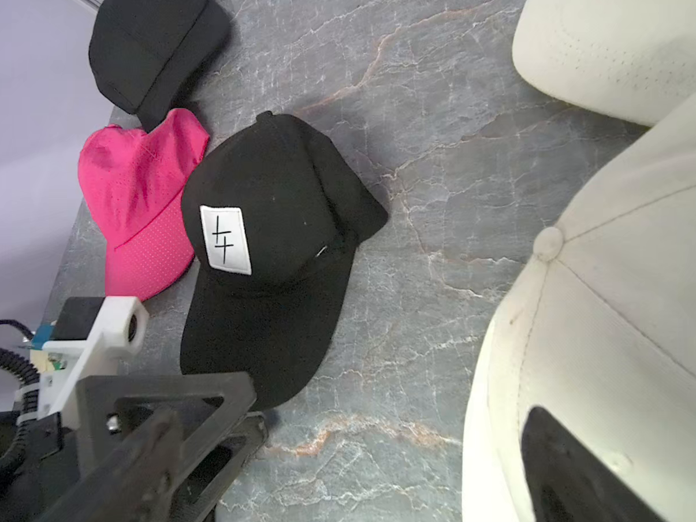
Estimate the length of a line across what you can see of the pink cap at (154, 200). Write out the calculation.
True size ≈ 15.6 cm
Edges: (137, 128), (173, 282)
Apparent size = √((173 − 137)² + (282 − 128)²) = 158 px
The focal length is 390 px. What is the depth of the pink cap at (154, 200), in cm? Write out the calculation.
Depth = focal length × true size / apparent size = 390 × 15.6 / 158 = 38.5 cm
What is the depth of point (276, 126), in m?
0.289
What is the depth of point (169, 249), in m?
0.408
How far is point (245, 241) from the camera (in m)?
0.291
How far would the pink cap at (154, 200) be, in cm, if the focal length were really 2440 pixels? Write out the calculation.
Depth = focal length × true size / apparent size = 2440 × 15.6 / 158 = 240.9 cm
